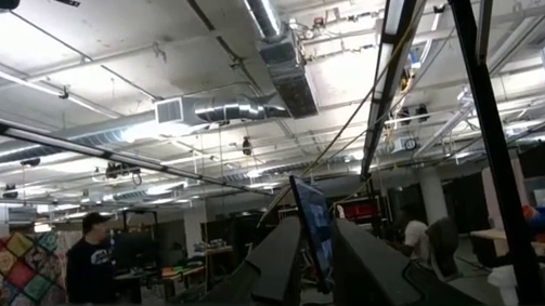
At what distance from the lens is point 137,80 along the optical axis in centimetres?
373.3

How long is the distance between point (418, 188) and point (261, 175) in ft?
7.793

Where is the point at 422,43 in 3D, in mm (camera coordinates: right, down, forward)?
(1504, -1097, 3525)

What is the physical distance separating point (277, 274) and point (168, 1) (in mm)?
3012

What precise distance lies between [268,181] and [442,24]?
10.792 feet

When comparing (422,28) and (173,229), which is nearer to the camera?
(422,28)

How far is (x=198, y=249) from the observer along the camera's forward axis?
5282mm

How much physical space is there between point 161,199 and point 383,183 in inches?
133.74

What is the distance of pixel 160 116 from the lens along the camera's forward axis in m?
3.822

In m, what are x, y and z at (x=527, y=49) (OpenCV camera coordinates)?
(2.830, -1.155, 3.833)

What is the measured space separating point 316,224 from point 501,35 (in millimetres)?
3262

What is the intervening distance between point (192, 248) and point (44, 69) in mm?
3071

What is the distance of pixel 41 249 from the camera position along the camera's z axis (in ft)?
17.829

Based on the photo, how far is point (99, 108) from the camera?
413.0cm

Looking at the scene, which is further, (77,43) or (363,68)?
(363,68)

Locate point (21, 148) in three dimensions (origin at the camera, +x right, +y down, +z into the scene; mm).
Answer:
(-2855, -44, 4062)

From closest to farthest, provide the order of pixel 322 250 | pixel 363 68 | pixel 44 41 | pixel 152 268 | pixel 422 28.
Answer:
1. pixel 322 250
2. pixel 44 41
3. pixel 422 28
4. pixel 363 68
5. pixel 152 268

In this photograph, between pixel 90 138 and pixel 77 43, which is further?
pixel 90 138

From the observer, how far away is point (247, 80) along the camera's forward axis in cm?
397.9

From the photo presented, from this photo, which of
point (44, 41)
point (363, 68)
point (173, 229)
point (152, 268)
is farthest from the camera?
point (173, 229)

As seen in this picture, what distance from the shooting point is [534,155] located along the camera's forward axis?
10.517ft

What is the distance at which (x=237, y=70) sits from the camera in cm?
376.9

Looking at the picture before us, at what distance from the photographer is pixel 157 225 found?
17.472ft
